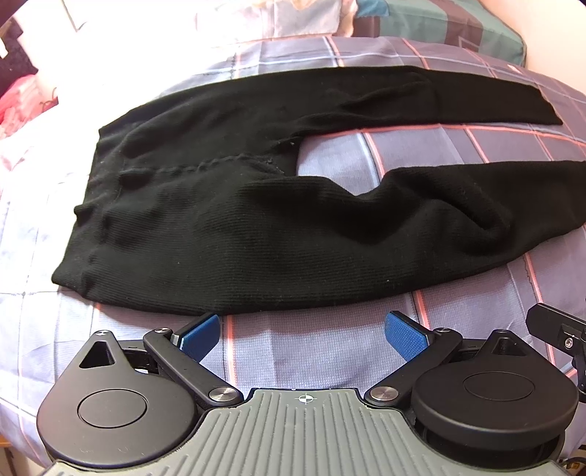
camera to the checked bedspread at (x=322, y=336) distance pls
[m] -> 0.195
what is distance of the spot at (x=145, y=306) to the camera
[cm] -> 20.4
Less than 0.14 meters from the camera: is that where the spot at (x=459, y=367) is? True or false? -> true
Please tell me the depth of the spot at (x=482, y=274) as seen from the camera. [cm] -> 20.4
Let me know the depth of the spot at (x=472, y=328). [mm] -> 186
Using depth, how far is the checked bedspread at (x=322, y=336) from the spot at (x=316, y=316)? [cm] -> 1.6
